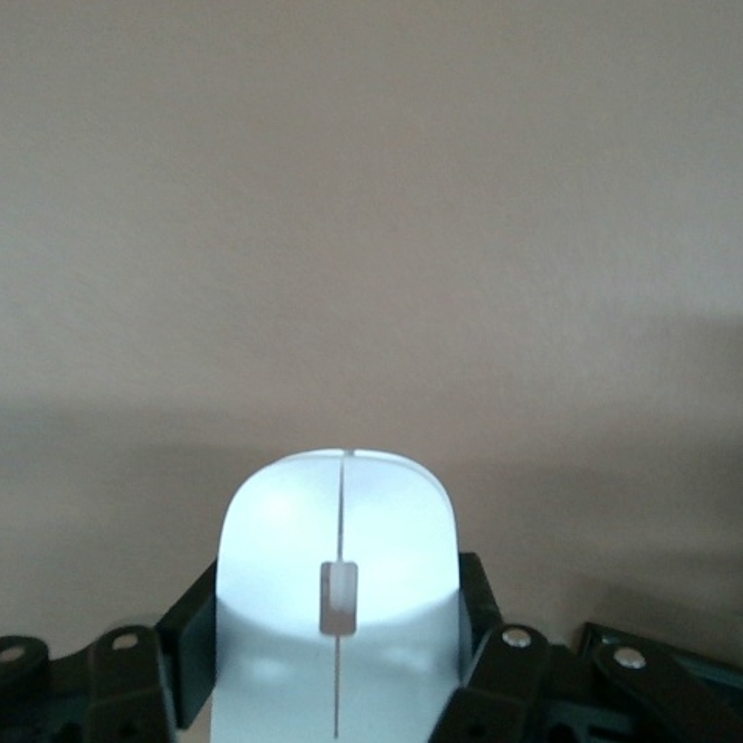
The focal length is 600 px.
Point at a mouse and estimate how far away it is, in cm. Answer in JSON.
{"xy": [338, 627], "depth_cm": 13.1}
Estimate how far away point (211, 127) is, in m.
0.245
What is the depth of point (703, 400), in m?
0.247
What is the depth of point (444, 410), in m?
0.246
